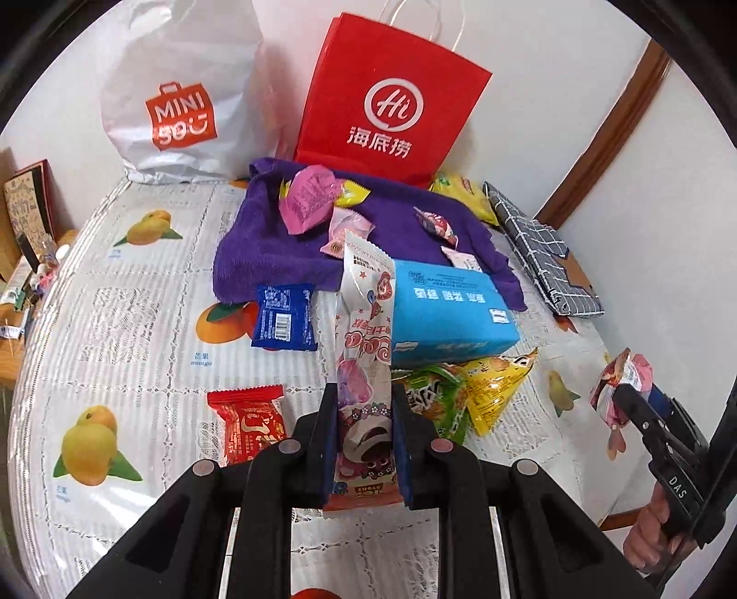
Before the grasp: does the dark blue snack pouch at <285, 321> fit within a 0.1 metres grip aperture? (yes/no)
yes

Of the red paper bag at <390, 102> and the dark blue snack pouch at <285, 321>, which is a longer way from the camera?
red paper bag

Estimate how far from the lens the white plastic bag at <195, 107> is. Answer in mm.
220

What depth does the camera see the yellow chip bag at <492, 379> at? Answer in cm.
22.6

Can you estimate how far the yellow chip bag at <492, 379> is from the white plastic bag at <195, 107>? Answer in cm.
43.6

